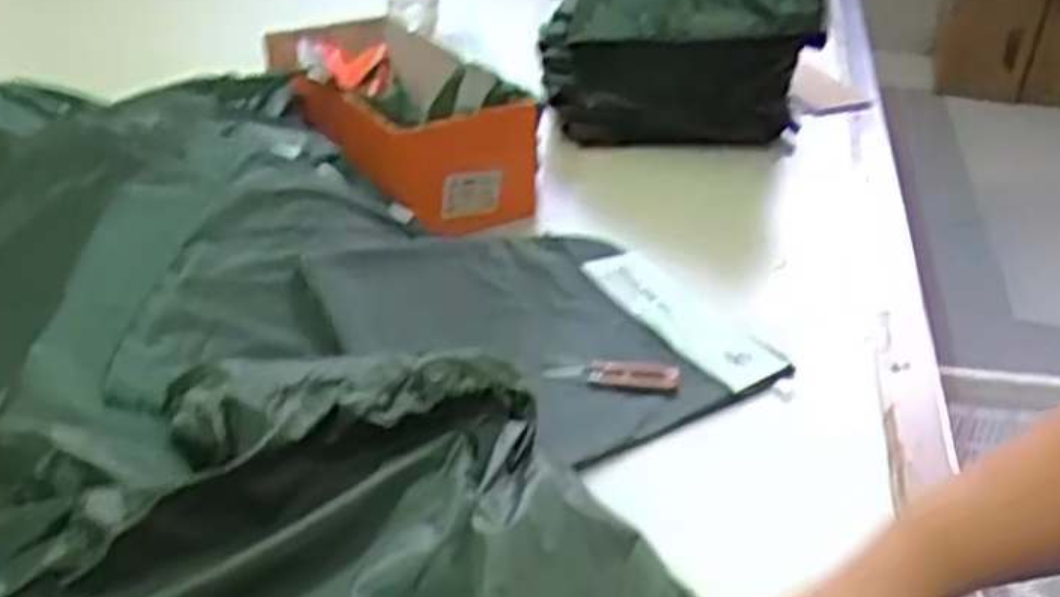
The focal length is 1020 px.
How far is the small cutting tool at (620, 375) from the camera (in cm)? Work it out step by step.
Edge pixels: (544, 371), (679, 379)
Real span parallel to the image plane ≈ 10.8 cm
Span in pixels = √((679 − 544)² + (379 − 371)²) = 135 px
Distance from the camera = focal length × real span ÷ span in pixels = 1020 × 10.8 ÷ 135 = 81.6 cm
